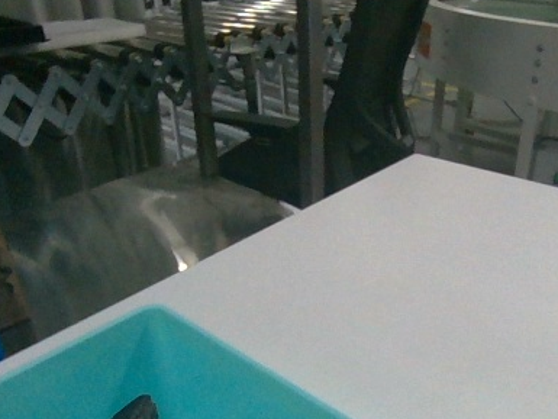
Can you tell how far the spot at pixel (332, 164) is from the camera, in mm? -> ~1507 mm
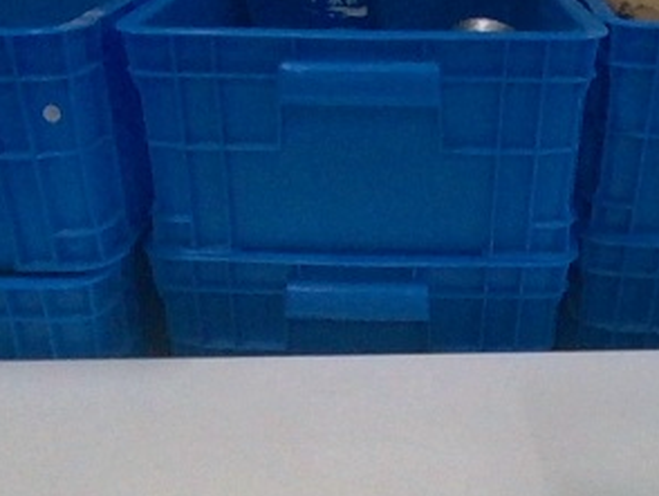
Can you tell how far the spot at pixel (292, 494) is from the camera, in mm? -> ~494 mm
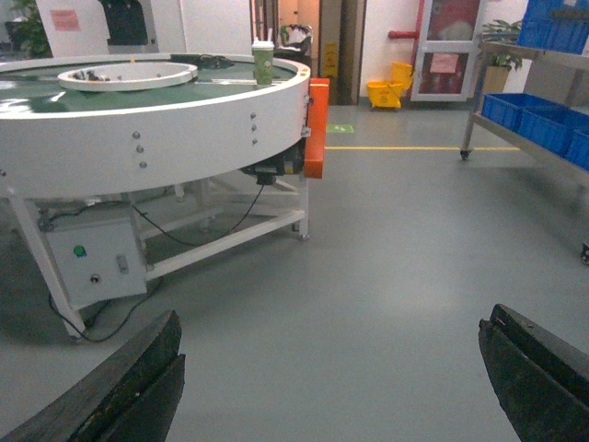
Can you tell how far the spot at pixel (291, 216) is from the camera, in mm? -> ~1923 mm
